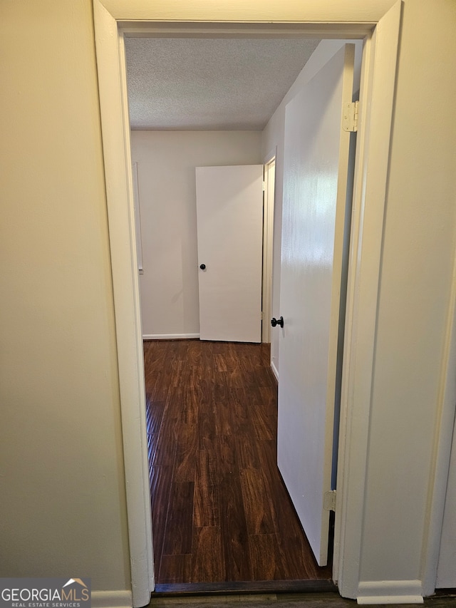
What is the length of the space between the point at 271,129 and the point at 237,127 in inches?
24.5

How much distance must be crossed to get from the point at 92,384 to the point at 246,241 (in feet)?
9.93

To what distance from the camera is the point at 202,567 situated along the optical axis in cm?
150

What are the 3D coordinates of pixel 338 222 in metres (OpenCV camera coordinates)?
(0.38, -0.28, 1.24)

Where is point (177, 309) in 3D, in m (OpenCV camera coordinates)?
(-0.62, 0.07, 4.41)

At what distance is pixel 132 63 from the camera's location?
2.24 metres

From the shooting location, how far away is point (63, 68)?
101cm

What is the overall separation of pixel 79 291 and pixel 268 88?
2347mm

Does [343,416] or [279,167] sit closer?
[343,416]

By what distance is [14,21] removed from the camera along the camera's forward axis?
98 centimetres

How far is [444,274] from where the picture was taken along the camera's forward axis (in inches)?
46.2

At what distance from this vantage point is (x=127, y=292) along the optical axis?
3.77 feet

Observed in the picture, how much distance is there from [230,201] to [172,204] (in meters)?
0.71

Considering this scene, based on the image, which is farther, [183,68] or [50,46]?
[183,68]

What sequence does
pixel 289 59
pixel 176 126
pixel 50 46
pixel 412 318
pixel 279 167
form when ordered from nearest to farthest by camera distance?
pixel 50 46 < pixel 412 318 < pixel 289 59 < pixel 279 167 < pixel 176 126

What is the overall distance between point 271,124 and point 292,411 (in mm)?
2819

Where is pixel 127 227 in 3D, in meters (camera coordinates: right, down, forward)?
(-0.31, -0.24, 1.12)

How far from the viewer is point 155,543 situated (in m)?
1.63

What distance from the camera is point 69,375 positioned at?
1193 millimetres

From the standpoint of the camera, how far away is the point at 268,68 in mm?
2307

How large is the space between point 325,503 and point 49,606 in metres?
1.06

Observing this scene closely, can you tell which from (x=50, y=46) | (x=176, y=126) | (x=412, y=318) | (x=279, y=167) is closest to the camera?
(x=50, y=46)

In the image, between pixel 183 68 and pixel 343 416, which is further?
pixel 183 68
